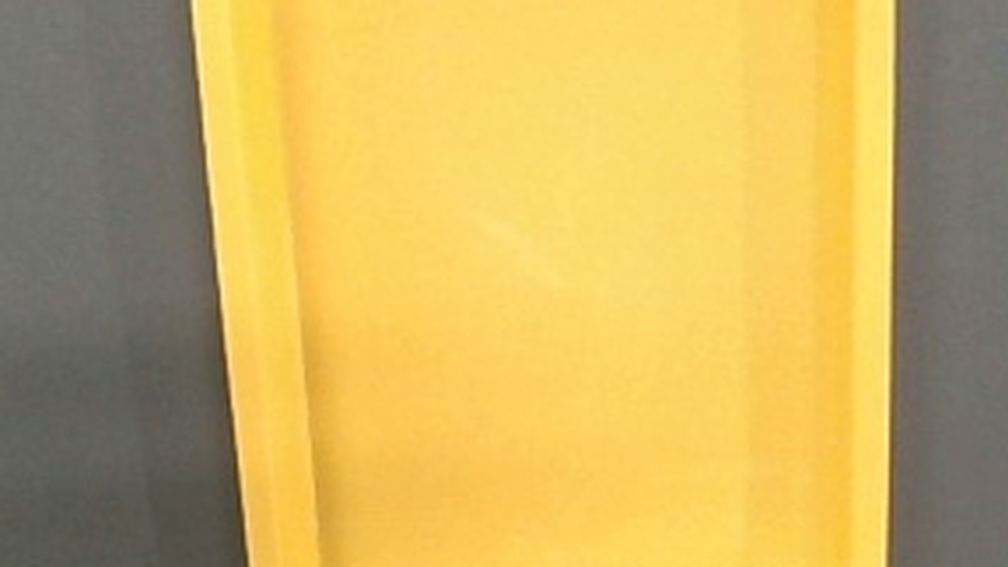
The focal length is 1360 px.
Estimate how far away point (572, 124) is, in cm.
54.8
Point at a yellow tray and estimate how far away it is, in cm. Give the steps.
Position in the image: (547, 124)
Opposite edges: (223, 284), (887, 255)
Apparent span = sqrt((887 - 223)**2 + (284 - 255)**2) = 665 px
Real span ~ 26.3 cm
Depth = focal length * real span / apparent span = 1360 * 26.3 / 665 = 53.8 cm
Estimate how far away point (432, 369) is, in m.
0.57
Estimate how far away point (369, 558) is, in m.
0.59
